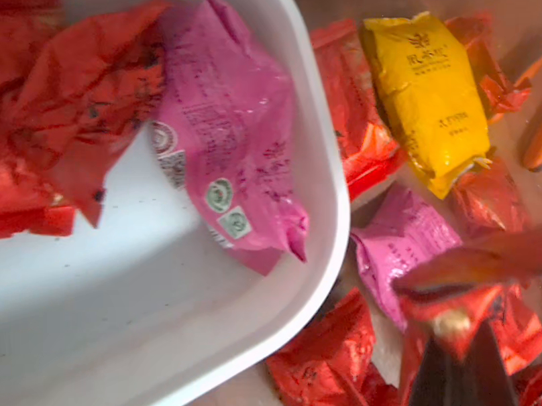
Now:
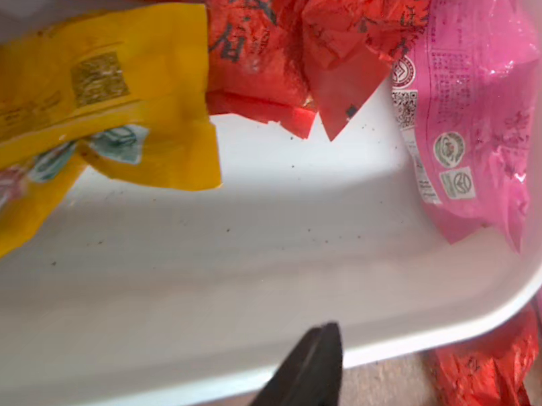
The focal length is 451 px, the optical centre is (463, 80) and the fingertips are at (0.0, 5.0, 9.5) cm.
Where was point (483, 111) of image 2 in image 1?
[246, 150]
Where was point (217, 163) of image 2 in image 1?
out of view
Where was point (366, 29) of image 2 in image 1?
[97, 113]
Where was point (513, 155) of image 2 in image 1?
[276, 181]
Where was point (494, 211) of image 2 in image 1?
[273, 237]
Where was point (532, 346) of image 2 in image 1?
[368, 334]
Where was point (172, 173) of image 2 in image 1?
out of view
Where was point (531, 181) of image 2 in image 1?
[306, 197]
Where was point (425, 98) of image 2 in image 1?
[193, 155]
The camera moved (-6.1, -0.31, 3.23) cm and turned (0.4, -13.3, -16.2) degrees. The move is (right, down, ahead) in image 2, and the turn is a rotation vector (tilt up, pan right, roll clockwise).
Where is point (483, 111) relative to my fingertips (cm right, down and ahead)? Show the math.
In image 1: (246, 150)
Lens distortion: small
Without the rotation = (246, 150) rotated by (-0.4, 13.3, 16.2) degrees = (352, 103)
Disparity in x = 352 - 483 = -131 px
Pixels from centre = 352 - 463 = -111 px
Depth = (focal length * move right - pixels from centre * move ahead) / disparity = (451 * (-6.1) - (-111) * 3.23) / (-131) = (-2751.1 - (-358.53)) / (-131) = -2392.57 / (-131) = 18.3 cm
Right of the camera = (x - centre x) * depth / focal length = (483 - 463) * 18.3 / 451 = 0.8 cm
Down from the camera = (y - centre y) * depth / focal length = (111 - 80) * 18.3 / 451 = 1.3 cm
Offset = (right, down, depth) - fingertips = (0.8, 1.3, 18.3) - (0.0, 5.0, 9.5) = (0.8, -3.7, 8.8) cm
Would closing now pinch that exact spot? no
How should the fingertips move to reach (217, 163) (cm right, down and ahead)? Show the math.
In image 1: out of view, so can't triangulate
Depth by eye ~ 14.2 cm
Right of the camera ~ -7.8 cm
Down from the camera ~ 2.4 cm
Offset = (right, down, depth) - fingertips = (-7.8, 2.4, 14.2) - (0.0, 5.0, 9.5) = (-7.8, -2.6, 4.7) cm
Would closing now pinch that exact spot? no
